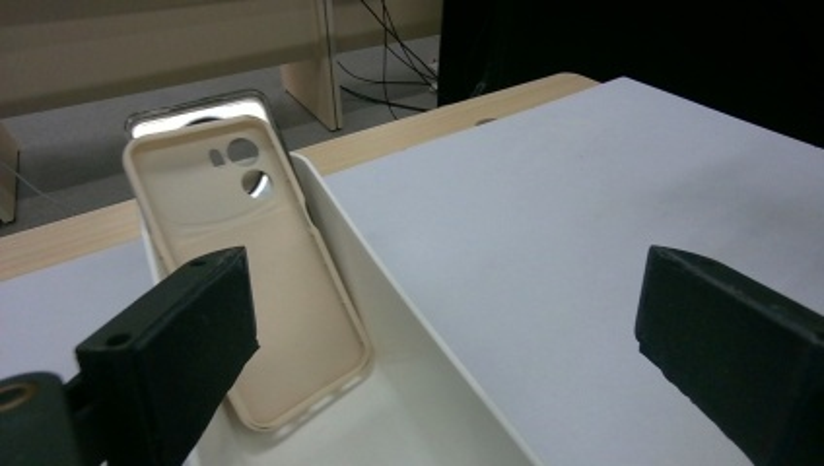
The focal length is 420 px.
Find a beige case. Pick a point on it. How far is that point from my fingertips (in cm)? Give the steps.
Where the fingertips would meet: pixel (447, 261), depth ≈ 11.4 cm
Beige case: pixel (199, 167), depth ≈ 24.1 cm
Forward = object depth - fingertip depth = 24.1 - 11.4 = 12.7 cm
Right of the fingertips ≈ -13.1 cm
Down from the fingertips ≈ -4.5 cm
Distance = sqrt(forward^2 + right^2 + down^2) = sqrt(12.7^2 + (-13.1)^2 + (-4.5)^2) = 18.8 cm
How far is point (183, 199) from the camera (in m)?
0.233
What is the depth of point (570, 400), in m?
0.247
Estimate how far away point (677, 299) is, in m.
0.084
